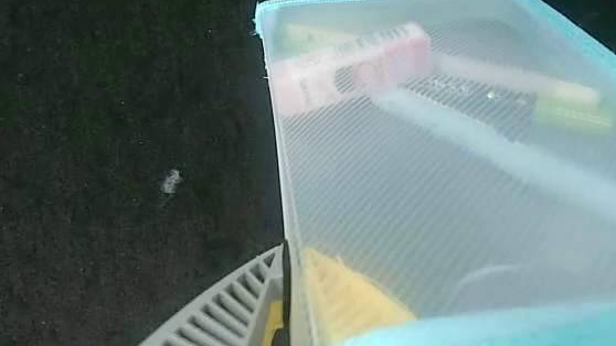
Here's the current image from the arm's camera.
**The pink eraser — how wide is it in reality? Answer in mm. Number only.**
23

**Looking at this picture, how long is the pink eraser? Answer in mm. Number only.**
72

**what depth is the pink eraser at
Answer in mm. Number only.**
218

